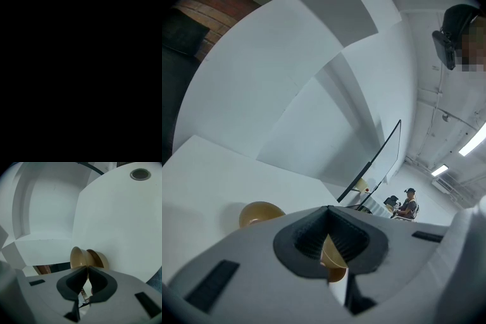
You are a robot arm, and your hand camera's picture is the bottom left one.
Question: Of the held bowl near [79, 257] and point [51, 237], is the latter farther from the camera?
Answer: yes

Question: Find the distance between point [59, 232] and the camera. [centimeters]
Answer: About 64.5 centimeters.

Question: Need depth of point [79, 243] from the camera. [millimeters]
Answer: 362 millimeters, roughly.

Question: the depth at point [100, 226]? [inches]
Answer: Depth: 6.4 inches.

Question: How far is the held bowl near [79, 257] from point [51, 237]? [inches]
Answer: I'd say 19.5 inches.

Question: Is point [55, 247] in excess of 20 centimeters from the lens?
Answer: yes

